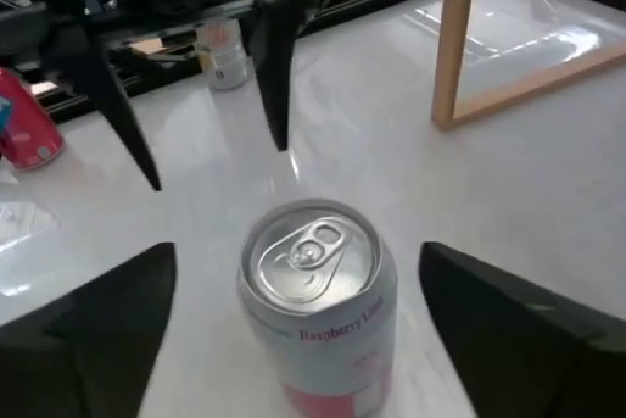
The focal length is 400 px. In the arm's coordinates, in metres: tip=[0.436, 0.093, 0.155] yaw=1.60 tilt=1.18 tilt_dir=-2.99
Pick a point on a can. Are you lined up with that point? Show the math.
Can: at (318, 301)
Where the gripper would land, going straight down: (325, 338)
Gap right in the image ≈ 0.000 m
Gap up in the image ≈ 0.007 m
Image right, in the arm's axes = (cos(yaw), sin(yaw)) = (cos(1.60), sin(1.60)) = (-0.029, 1.000)
Image up, in the arm's axes = (-sin(yaw), cos(yaw)) = (-1.000, -0.029)
Move = gap right × image right + gap up × image up = 0.000 × (-0.029, 1.000) + 0.007 × (-1.000, -0.029) = (-0.007, 0.000) m
New position = tip + move = (0.436, 0.093) + (-0.007, 0.000) = (0.429, 0.093) m
Distance to move = √((-0.007)² + 0.000²) = 0.007 m
Lined up (within 0.02 m)? 0.007 < 0.02, so yes
